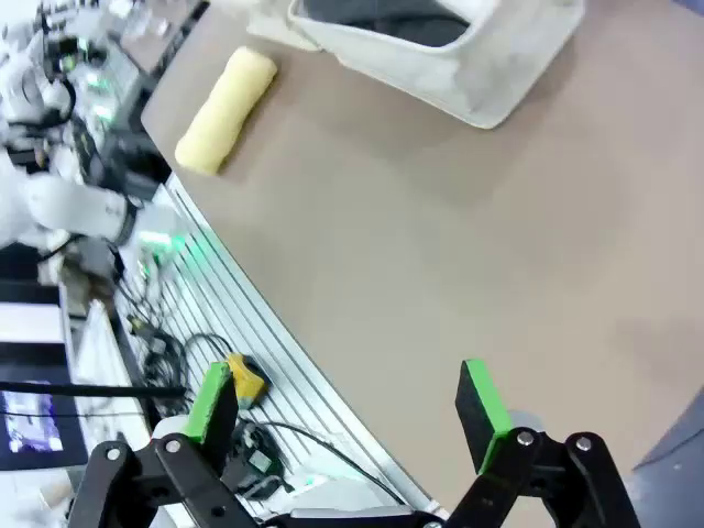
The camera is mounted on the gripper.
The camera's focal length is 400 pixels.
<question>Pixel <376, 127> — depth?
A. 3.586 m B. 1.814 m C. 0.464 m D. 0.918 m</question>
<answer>C.</answer>
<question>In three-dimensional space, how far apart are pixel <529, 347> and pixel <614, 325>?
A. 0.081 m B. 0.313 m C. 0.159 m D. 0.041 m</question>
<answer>A.</answer>
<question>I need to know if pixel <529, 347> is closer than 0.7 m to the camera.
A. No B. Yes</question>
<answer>B.</answer>
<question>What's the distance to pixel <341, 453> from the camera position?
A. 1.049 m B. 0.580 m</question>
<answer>B.</answer>
